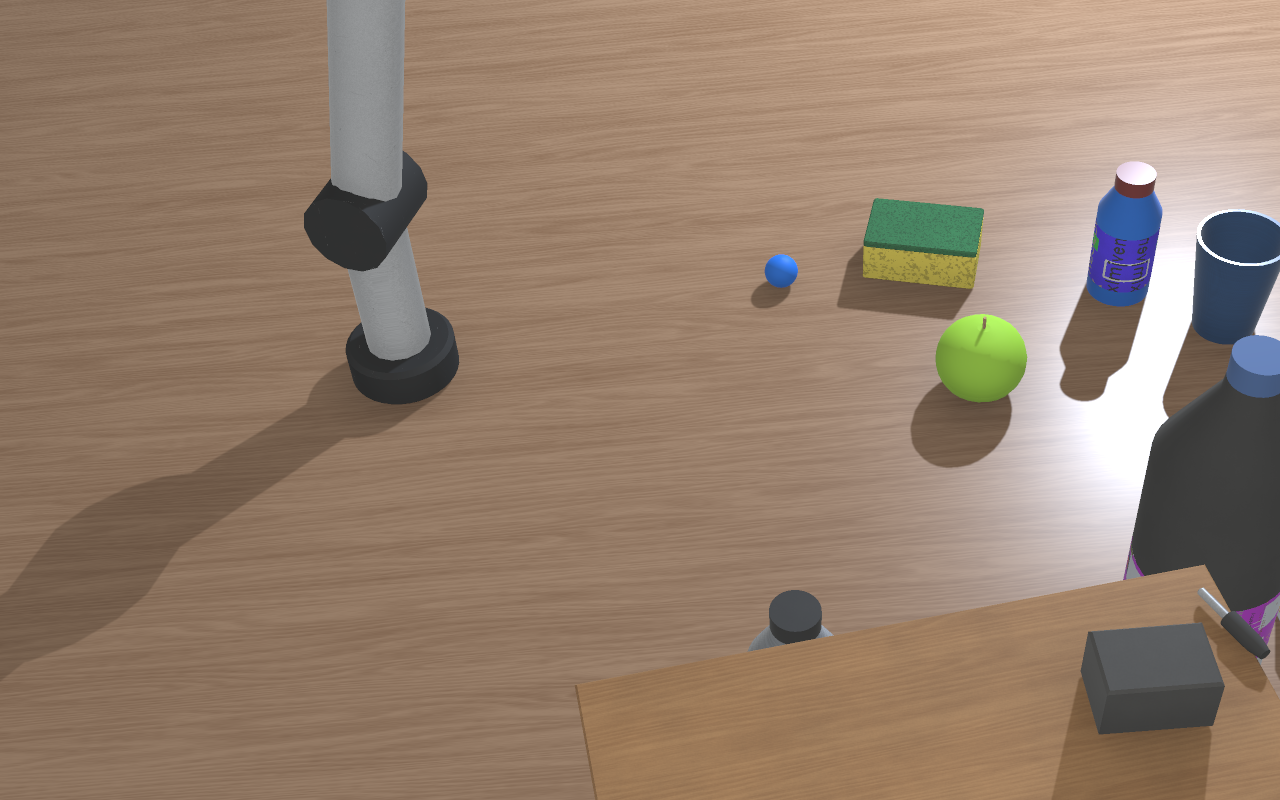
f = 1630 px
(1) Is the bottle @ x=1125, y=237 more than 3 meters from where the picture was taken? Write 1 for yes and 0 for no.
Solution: 0
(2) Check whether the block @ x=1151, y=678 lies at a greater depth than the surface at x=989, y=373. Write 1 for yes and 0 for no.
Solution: 0
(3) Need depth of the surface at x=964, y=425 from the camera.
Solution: about 1.24 meters
